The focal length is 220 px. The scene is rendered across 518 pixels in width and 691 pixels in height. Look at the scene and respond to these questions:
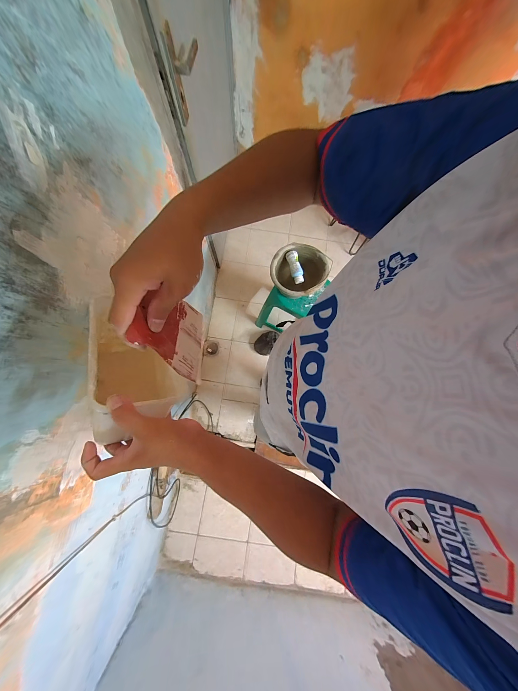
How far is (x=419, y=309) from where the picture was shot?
0.188 meters

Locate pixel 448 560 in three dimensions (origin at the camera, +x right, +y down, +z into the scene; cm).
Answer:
(13.1, 14.9, 15.1)

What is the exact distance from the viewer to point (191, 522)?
4.328ft

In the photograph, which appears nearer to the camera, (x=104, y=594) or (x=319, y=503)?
(x=319, y=503)

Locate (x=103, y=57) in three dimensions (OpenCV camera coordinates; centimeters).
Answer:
(-30.3, -56.0, 42.4)

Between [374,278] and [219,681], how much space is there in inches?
60.29

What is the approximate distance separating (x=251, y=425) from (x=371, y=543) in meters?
1.256

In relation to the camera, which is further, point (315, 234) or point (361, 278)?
point (315, 234)

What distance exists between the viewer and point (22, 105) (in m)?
0.308

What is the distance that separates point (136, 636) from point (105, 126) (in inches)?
67.90

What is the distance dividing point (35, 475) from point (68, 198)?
1.695 ft

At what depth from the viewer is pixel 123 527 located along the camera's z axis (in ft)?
2.574

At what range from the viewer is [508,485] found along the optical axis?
0.132m

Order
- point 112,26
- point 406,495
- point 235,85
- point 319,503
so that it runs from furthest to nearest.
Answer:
point 235,85 > point 112,26 > point 319,503 > point 406,495

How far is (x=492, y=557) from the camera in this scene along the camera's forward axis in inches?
5.32

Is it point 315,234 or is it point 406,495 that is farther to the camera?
point 315,234

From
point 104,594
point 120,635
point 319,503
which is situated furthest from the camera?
point 120,635

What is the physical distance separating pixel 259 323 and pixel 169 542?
1.396 metres

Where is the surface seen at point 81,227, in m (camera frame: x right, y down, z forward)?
(-0.351, -0.233, 0.431)

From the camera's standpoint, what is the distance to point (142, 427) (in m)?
0.238

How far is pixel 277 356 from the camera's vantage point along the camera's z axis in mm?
424

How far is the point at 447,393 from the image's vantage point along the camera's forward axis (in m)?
0.162

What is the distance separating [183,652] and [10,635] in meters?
0.873
